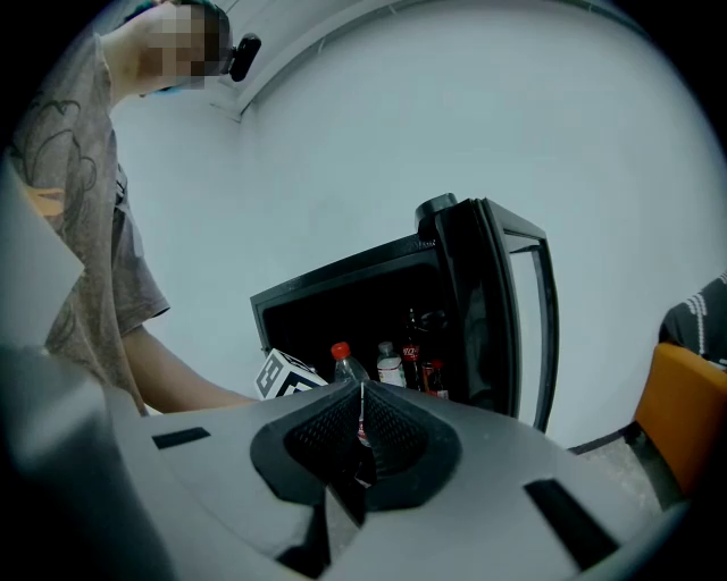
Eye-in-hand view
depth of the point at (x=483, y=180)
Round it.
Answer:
44 centimeters.
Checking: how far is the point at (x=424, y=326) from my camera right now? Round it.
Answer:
23 centimeters.
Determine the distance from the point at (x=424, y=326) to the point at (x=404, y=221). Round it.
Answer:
45 centimeters.
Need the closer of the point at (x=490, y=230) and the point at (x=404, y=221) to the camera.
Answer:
The point at (x=490, y=230).
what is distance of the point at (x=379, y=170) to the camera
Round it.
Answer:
58 centimeters.
